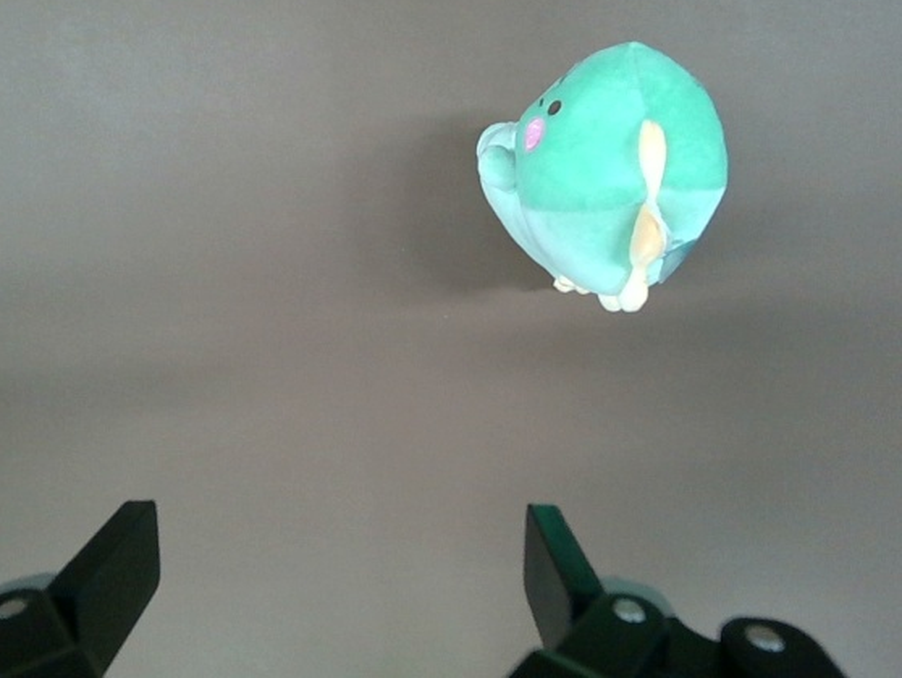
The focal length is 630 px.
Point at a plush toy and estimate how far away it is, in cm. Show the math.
Pixel: (605, 183)
Opposite edges: (553, 85), (680, 263)
Apparent size = sqrt((680 - 553)^2 + (263 - 85)^2) = 219 px
True size: about 10.9 cm
Distance = focal length * true size / apparent size = 630 * 10.9 / 219 = 31.4 cm
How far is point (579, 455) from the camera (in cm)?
52.0
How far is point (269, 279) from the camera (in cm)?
49.5
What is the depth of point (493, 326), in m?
0.495
